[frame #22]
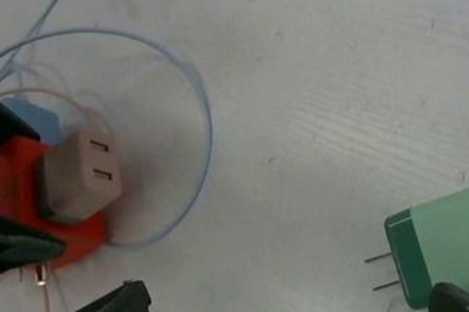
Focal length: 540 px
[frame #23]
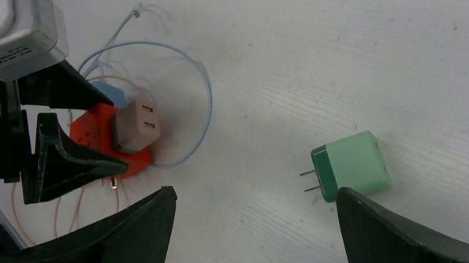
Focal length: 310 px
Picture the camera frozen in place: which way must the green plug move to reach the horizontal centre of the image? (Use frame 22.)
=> left
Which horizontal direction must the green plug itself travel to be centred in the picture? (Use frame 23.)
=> left
